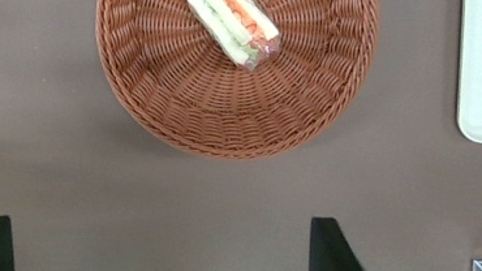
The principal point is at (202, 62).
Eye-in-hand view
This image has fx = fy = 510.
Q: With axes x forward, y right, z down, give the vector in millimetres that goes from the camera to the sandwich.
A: [475, 18, -55]
